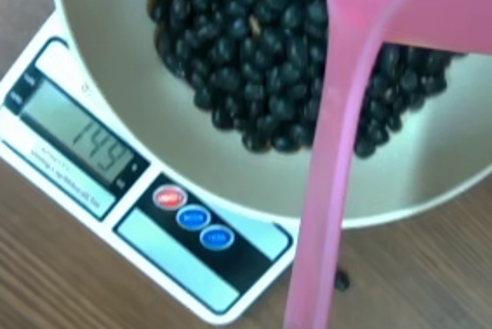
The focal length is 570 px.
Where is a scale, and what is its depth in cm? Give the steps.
Position in the image: (214, 255)
Edge pixels: (10, 70), (258, 297)
Size in pixels = √((258 − 10)² + (297 − 70)²) = 336 px
Actual size ≈ 15.3 cm
Depth = focal length × actual size / size in pixels = 570 × 15.3 / 336 = 26.0 cm
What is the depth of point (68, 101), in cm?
25.0
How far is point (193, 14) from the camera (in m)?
0.218
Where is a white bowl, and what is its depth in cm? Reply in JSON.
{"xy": [477, 122], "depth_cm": 20.3}
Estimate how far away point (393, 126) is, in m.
0.231
